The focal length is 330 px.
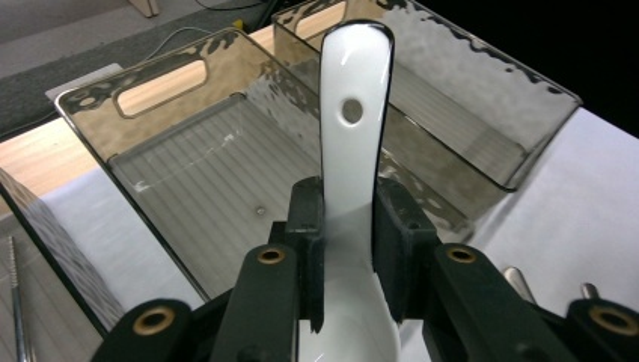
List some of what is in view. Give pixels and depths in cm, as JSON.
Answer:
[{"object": "spoon", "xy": [354, 113], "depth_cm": 7.9}, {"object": "thin metal utensil", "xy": [15, 300], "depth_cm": 21.8}]

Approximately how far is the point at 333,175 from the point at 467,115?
345mm

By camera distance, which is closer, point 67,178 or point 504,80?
point 67,178

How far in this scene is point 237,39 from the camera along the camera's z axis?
0.966 ft

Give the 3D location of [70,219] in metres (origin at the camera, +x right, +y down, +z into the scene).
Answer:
(-0.196, 0.030, 0.255)

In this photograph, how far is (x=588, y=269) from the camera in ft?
0.948

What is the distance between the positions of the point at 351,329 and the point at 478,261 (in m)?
0.042

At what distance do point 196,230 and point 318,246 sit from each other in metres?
0.218

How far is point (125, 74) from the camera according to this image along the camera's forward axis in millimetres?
248

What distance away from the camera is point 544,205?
0.322m

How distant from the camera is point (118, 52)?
1.282m

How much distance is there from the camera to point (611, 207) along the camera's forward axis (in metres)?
0.330

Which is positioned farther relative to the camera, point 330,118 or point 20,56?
point 20,56

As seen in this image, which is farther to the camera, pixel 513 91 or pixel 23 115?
pixel 23 115

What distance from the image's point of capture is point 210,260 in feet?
0.821

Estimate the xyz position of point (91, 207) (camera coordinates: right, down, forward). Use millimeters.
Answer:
(-185, 21, 263)

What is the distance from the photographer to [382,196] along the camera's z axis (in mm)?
83

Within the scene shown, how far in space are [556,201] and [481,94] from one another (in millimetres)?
134
